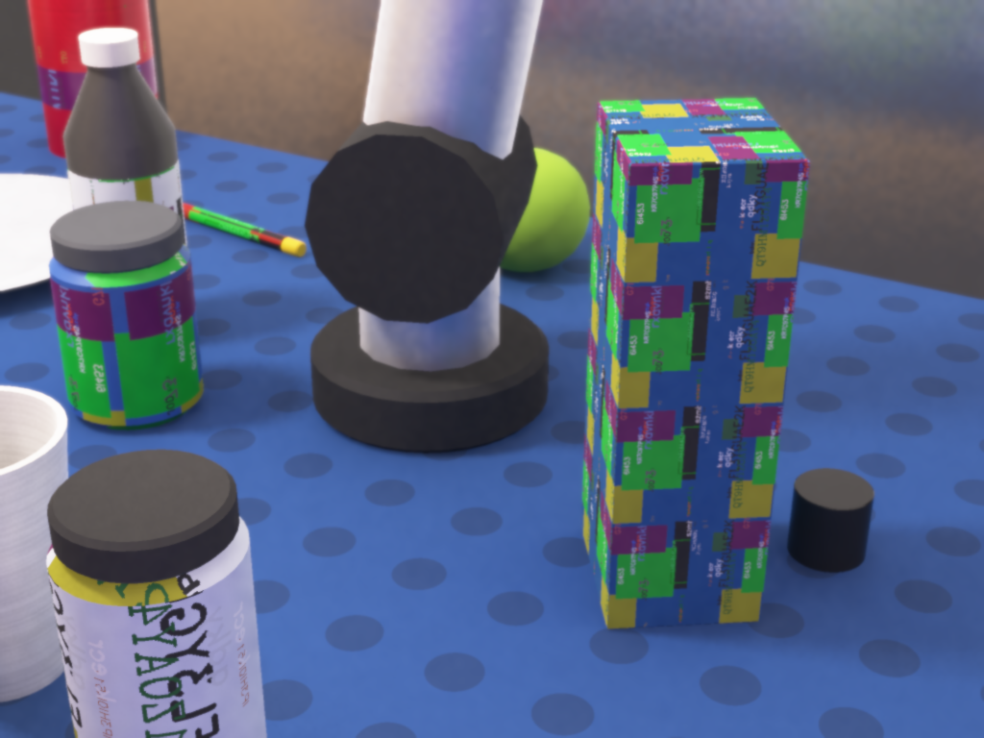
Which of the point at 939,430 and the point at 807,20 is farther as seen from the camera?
the point at 807,20

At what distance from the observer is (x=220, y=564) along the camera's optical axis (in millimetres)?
444

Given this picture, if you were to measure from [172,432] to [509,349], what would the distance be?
17.9 cm

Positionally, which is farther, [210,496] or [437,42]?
[437,42]

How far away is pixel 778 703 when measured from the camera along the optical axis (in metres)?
0.555

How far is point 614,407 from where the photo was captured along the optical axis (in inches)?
21.89

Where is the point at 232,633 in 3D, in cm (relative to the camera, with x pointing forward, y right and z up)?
(45.4, -8.2, -8.3)

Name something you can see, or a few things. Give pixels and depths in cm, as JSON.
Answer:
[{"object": "box", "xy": [687, 355], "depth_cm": 54.0}]

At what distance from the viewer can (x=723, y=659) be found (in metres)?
0.579

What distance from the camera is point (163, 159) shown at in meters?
0.783

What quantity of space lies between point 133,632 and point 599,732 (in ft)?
0.626

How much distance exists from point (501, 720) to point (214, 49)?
111.7 centimetres

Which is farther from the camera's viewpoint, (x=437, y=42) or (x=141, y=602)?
(x=437, y=42)

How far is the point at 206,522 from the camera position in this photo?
435 millimetres

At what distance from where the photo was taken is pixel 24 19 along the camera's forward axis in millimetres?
4602

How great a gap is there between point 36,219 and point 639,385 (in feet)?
1.935

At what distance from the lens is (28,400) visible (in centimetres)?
55.6

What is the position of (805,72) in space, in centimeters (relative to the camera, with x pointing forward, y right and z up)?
(119.6, 26.0, 24.6)
